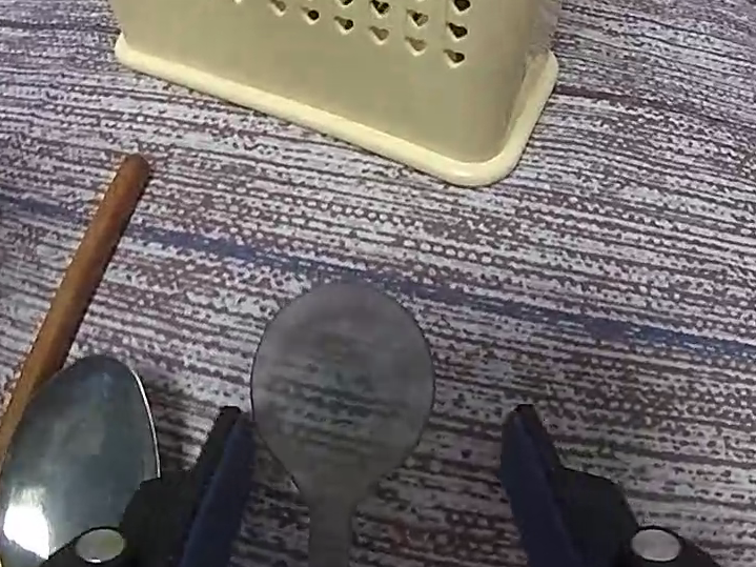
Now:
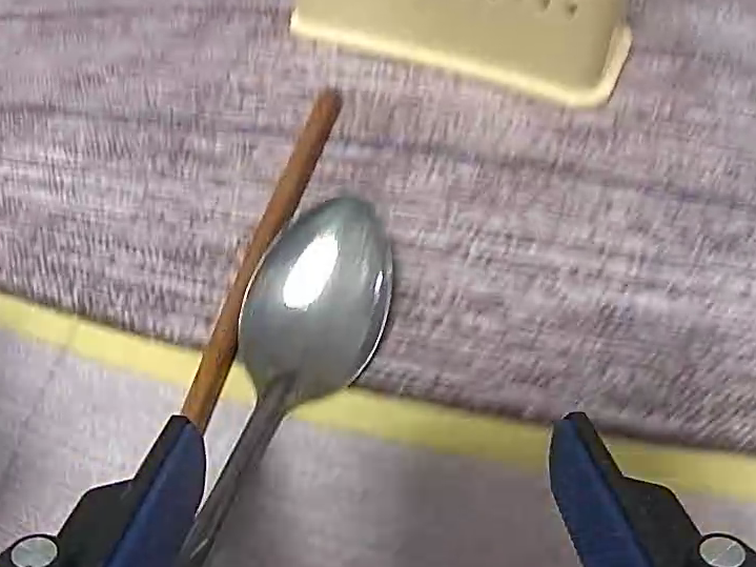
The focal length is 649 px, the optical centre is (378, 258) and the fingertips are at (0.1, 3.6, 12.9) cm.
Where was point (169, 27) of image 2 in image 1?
out of view
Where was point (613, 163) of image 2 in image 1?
[507, 276]
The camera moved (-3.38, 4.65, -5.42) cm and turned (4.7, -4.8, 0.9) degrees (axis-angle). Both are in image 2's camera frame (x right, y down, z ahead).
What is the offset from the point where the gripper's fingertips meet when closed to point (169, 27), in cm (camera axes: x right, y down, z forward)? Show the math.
Same point in image 1: out of view, so can't triangulate
Depth by eye ≈ 27.3 cm
Right of the camera ≈ -9.5 cm
Down from the camera ≈ -10.5 cm
Offset = (right, down, depth) - fingertips = (-9.5, -10.5, 27.3) - (0.1, 3.6, 12.9) = (-9.6, -14.1, 14.4) cm
Between the fingers? no
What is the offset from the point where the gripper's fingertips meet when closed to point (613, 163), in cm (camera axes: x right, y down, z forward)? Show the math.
Same point in image 1: (507, 276)
Lens distortion: small
Without the rotation = (507, 276) rotated by (-4.7, 4.8, -0.9) degrees = (566, 328)
Parallax in y = 328 - 163 = 165 px
Pixels from centre = 328 - 258 = 70 px
Depth = (focal length × move down - pixels from centre × move ahead) / parallax = (649 × 4.65 - 70 × (-5.42)) / 165 = (3017.85 - (-379.4)) / 165 = 3397.25 / 165 = 20.6 cm
Right of the camera ≈ 7.9 cm
Down from the camera ≈ -3.2 cm
Offset = (right, down, depth) - fingertips = (7.9, -3.2, 20.6) - (0.1, 3.6, 12.9) = (7.8, -6.8, 7.7) cm
Between the fingers? no
